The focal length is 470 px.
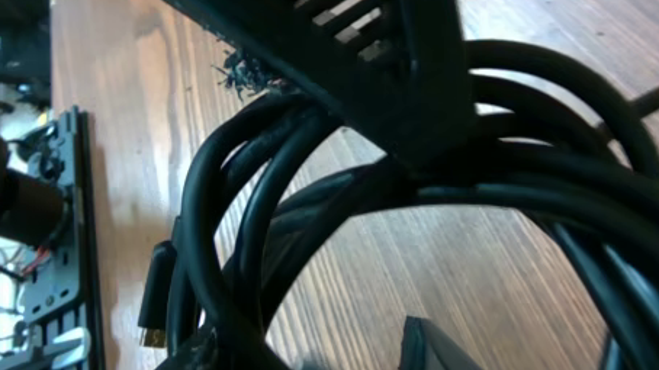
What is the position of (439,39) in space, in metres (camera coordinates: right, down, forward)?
(0.019, -0.025, 0.081)

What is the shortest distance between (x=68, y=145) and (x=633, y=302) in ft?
1.754

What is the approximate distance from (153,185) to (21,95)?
1.974 meters

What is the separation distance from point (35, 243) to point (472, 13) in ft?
1.446

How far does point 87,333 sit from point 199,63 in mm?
286

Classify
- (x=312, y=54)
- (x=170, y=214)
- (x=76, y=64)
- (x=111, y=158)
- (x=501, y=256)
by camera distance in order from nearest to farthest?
(x=312, y=54), (x=501, y=256), (x=170, y=214), (x=111, y=158), (x=76, y=64)

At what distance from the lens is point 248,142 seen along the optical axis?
9.8cm

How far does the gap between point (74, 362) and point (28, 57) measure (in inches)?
75.18

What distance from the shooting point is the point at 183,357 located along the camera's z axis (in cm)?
7.4

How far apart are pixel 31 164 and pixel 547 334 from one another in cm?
52.1

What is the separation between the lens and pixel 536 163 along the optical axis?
0.291 ft

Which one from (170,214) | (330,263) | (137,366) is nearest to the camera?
(330,263)

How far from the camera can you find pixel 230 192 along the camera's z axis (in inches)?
3.83

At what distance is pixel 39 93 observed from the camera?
199.9 centimetres

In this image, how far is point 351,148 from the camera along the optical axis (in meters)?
0.383

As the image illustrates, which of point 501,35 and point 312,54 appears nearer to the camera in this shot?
point 312,54

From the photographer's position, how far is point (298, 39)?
3.10 inches

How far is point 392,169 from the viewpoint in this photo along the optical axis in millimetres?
91

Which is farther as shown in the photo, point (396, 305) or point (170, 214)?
point (170, 214)

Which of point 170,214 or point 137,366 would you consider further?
point 170,214

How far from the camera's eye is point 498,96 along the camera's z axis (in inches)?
3.61

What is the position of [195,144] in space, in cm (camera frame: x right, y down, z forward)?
(-13.2, -4.0, 45.9)

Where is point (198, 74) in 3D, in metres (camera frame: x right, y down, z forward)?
(-0.141, -0.118, 0.498)
